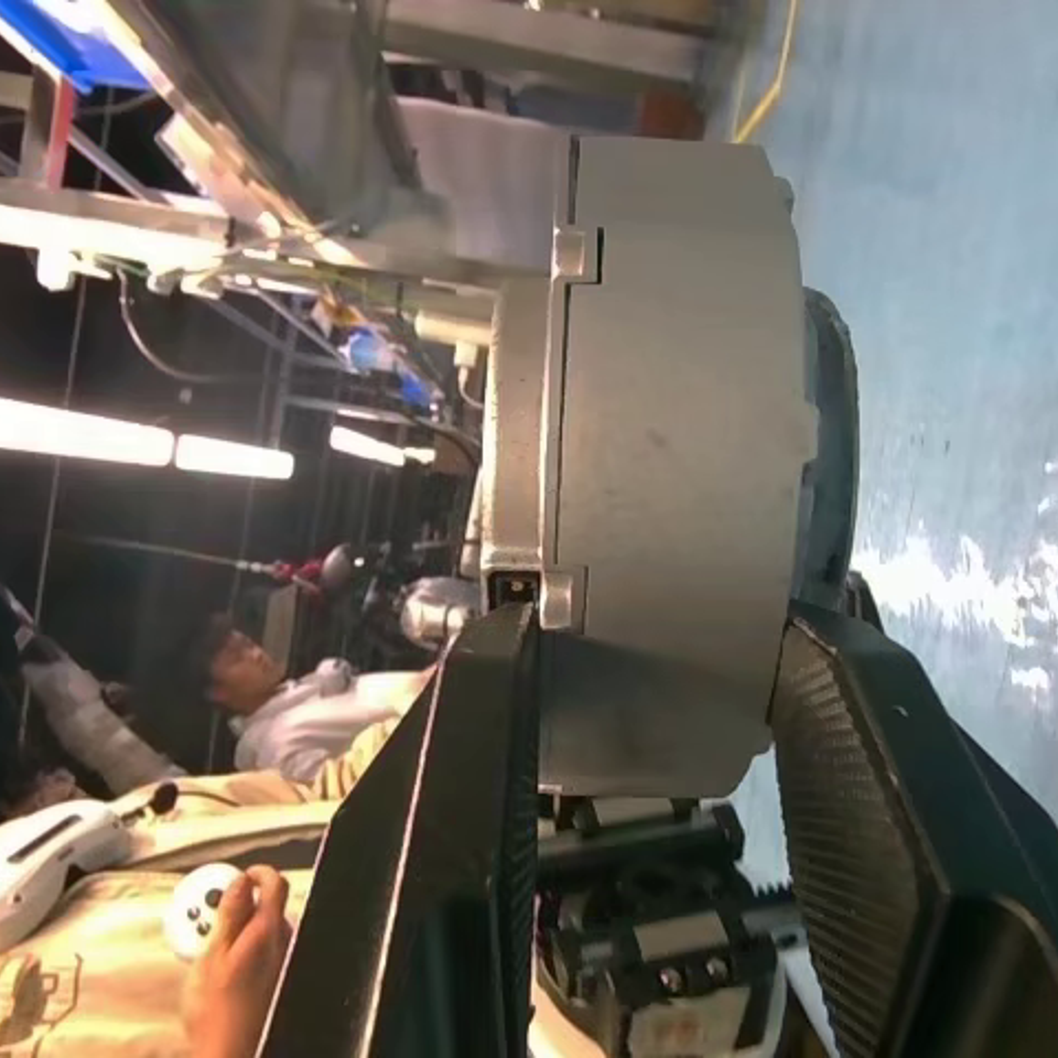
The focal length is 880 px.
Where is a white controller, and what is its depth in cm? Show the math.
Location: (192, 913)
Edge pixels: (174, 951), (216, 864)
Apparent size = √((216 - 174)² + (951 - 864)²) = 97 px
Actual size ≈ 7.2 cm
Depth = focal length · actual size / apparent size = 880 · 7.2 / 97 = 65.3 cm
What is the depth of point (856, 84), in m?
0.41
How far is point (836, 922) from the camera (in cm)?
7.3
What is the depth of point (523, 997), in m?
0.07
